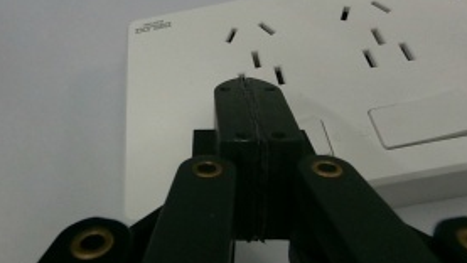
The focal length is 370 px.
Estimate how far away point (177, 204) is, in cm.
6.1
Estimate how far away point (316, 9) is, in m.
0.142
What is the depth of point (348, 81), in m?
0.120
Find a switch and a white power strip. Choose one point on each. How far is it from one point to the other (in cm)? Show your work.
Switch: pixel (439, 117), depth ≈ 10.8 cm
White power strip: pixel (413, 56), depth ≈ 12.3 cm
Offset across the image ≈ 1.9 cm
Depth offset = 12.3 - 10.8 = 1.5 cm
Straight-line distance = sqrt(offset across the image^2 + depth offset^2) = sqrt(1.9^2 + 1.5^2) = 2.4 cm
